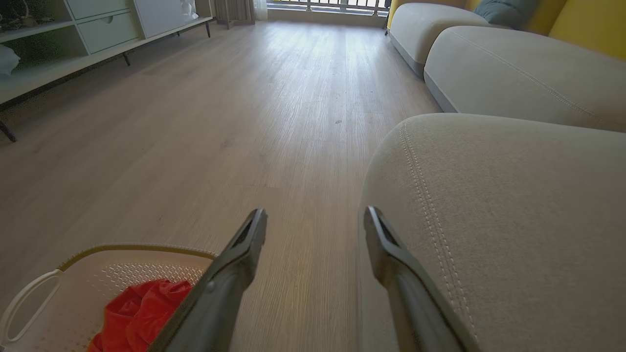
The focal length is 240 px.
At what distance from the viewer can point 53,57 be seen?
108.3cm

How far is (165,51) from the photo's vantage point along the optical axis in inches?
73.18

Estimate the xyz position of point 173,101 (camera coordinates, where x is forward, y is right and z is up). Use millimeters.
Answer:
(1188, -685, 366)

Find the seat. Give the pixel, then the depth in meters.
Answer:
[489,196], 0.244 meters

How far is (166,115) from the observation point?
107.5 cm

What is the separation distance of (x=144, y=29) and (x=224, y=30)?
124.1cm

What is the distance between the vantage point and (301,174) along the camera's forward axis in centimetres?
80.9

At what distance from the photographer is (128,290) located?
432 millimetres

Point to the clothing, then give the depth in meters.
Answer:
[137, 308], 0.434 meters

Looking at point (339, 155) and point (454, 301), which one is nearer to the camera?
point (454, 301)

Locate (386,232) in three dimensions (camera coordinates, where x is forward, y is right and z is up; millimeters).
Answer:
(93, 28, -22)

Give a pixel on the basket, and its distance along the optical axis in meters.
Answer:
(122,274), 0.409 meters

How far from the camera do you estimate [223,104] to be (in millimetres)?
1174

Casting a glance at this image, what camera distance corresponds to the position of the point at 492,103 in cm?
76.9

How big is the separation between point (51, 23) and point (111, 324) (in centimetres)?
131.3

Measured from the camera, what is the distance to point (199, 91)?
129.5cm

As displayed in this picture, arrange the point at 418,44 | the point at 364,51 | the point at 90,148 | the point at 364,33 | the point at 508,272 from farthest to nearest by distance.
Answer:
1. the point at 364,33
2. the point at 364,51
3. the point at 418,44
4. the point at 90,148
5. the point at 508,272

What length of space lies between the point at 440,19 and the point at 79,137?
1828mm

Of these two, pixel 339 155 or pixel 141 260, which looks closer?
pixel 141 260

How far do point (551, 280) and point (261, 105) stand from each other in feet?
3.84

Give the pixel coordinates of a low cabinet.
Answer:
(73, 33)
